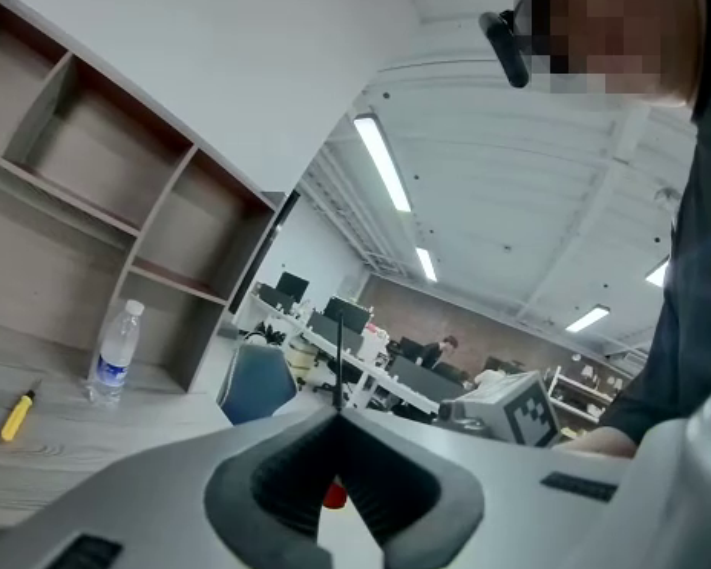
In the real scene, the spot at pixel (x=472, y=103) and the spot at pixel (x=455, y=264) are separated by 289 centimeters, point to point.
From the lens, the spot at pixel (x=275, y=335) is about 338 centimeters away.
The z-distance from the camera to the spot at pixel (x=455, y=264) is 401 centimeters.
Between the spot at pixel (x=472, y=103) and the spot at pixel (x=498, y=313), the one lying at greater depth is the spot at pixel (x=498, y=313).
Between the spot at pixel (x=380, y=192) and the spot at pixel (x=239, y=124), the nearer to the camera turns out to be the spot at pixel (x=239, y=124).
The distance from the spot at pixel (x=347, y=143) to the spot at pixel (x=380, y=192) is 85 centimeters.
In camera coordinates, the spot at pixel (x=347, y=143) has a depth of 246 centimeters.
